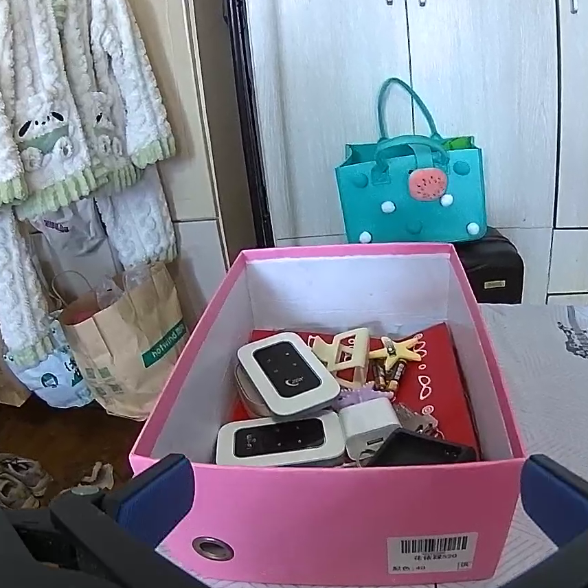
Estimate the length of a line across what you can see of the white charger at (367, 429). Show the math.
Actual size ≈ 4.1 cm
Endpoints: (345, 436), (399, 421)
Size in pixels = √((399 - 345)² + (436 - 421)²) = 56 px
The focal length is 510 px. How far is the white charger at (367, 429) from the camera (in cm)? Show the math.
Depth = focal length · actual size / size in pixels = 510 · 4.1 / 56 = 37.3 cm
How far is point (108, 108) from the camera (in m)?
1.00
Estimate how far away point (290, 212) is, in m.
1.22
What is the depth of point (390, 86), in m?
1.05
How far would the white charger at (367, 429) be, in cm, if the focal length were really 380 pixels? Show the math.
Depth = focal length · actual size / size in pixels = 380 · 4.1 / 56 = 27.8 cm
